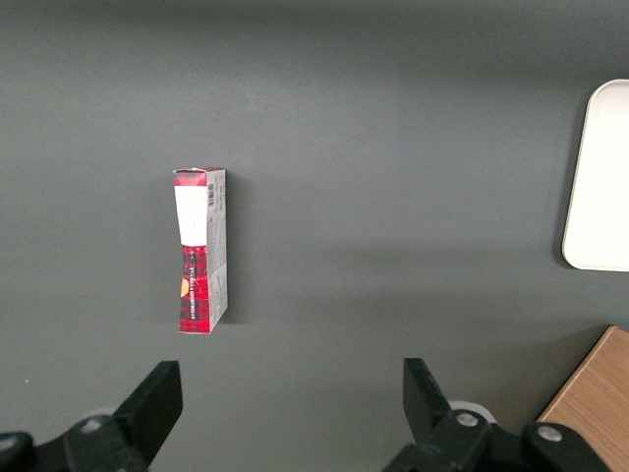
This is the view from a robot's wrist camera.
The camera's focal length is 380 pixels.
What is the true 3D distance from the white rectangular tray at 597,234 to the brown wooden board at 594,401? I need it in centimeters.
23.4 centimeters
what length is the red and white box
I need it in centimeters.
20.3 centimeters
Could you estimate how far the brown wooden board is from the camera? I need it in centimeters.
53.1 centimeters
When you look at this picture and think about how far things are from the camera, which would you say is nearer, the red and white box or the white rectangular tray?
the red and white box
